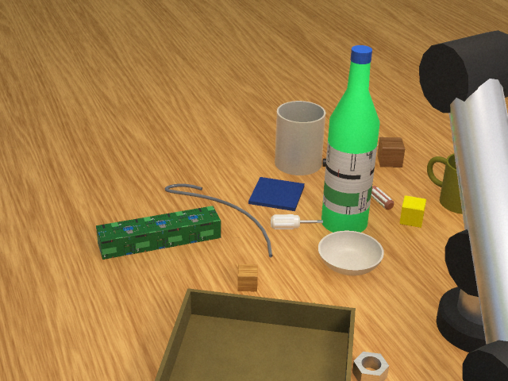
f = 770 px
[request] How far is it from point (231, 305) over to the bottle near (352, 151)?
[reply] 29.8 centimeters
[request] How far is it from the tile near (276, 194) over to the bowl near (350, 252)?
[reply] 19.4 centimeters
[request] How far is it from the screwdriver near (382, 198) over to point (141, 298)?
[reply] 44.9 centimeters
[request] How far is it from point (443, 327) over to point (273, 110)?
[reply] 70.3 centimeters
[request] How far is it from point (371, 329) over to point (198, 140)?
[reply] 58.9 centimeters
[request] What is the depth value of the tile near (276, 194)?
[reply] The tile near (276, 194) sits about 132.3 centimeters away.
